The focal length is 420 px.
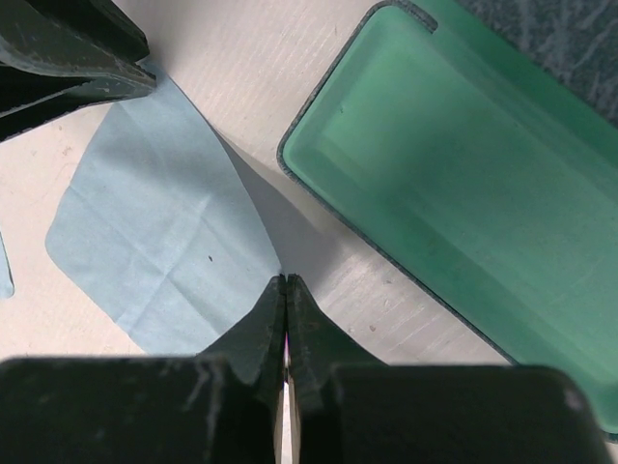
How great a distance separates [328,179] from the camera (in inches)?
6.36

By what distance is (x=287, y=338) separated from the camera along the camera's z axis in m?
0.10

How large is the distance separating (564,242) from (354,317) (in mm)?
85

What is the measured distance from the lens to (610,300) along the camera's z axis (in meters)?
0.15

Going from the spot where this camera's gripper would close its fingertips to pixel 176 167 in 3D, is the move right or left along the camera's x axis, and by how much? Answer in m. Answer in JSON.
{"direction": "left", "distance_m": 0.053}

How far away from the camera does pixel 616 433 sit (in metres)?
0.15

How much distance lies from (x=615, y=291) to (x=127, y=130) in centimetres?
20.8

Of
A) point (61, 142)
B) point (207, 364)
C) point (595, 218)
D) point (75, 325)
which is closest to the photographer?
point (207, 364)

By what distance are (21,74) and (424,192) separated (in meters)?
0.14

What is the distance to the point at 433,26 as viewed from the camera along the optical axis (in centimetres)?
13.0

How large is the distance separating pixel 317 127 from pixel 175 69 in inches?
2.71

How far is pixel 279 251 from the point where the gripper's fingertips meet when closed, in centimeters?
4.0

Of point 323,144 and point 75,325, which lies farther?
point 75,325

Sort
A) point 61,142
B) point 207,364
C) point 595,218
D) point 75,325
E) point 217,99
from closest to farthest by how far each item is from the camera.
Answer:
point 207,364 → point 595,218 → point 217,99 → point 61,142 → point 75,325

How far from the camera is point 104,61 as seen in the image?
0.13m

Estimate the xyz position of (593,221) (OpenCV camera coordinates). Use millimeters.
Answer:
(95, -3, 143)

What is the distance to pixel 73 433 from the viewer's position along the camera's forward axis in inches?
1.12

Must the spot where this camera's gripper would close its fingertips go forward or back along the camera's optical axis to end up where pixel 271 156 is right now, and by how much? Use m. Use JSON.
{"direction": "forward", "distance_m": 0.025}

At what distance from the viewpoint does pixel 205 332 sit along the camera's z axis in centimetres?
21.6

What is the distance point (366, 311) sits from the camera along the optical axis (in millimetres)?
183

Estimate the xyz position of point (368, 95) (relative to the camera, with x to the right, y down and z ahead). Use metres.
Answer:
(0.021, -0.050, 0.153)

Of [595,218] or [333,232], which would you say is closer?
[595,218]

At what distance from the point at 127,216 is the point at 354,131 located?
12.4 cm

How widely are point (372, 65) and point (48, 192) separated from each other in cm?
18.6

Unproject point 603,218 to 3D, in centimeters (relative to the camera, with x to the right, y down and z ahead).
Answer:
(9.7, -0.4, 14.2)

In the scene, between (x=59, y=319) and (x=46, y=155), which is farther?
(x=59, y=319)

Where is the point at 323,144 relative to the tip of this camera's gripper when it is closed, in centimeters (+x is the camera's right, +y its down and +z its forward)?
(1.3, -5.3, 1.5)
